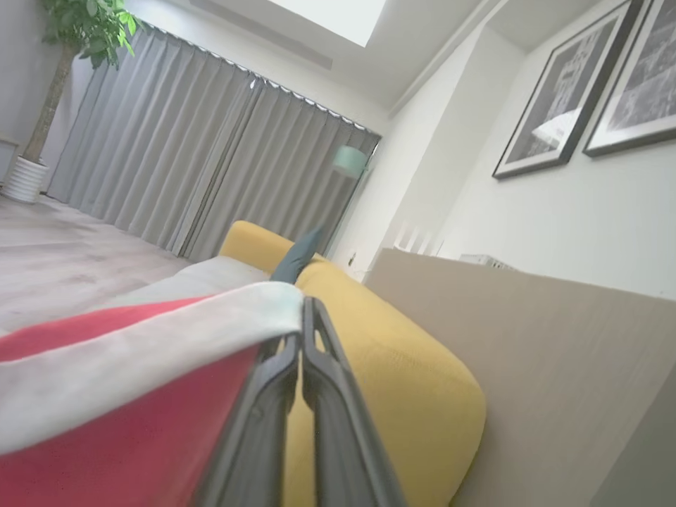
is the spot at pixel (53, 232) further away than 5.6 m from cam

No

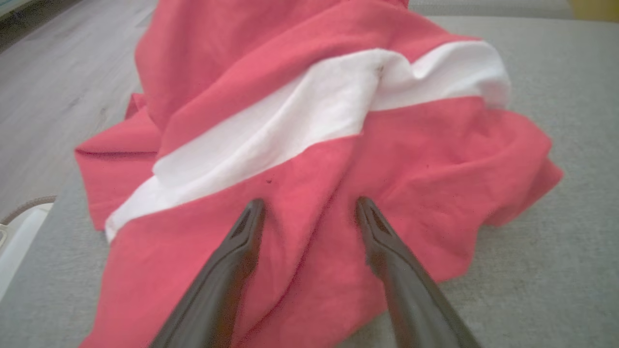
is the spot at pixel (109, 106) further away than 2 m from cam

No

